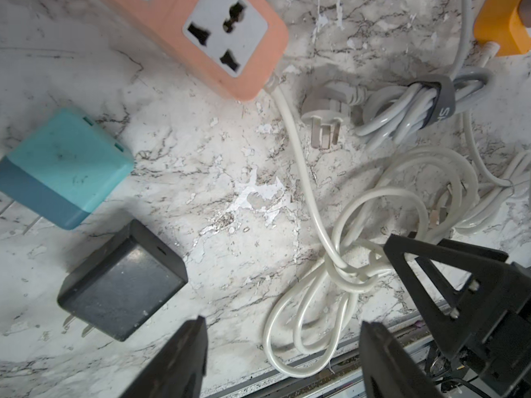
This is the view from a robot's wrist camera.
The left/right gap between the gripper fingers and the blue cube plug at x=70, y=163 measures 10.2 centimetres to the left.
The left/right gap between the gripper fingers and the black adapter at x=131, y=275 measures 8.6 centimetres to the left.
As shown by the wrist cam, the gripper reaches the blue cube plug at x=70, y=163 in aim by moving up.
As far as I can tell, the black adapter at x=131, y=275 is 15.6 centimetres from the camera.
Depth-wise, along the approach, the blue cube plug at x=70, y=163 lies in front of the fingers by 5.8 centimetres.
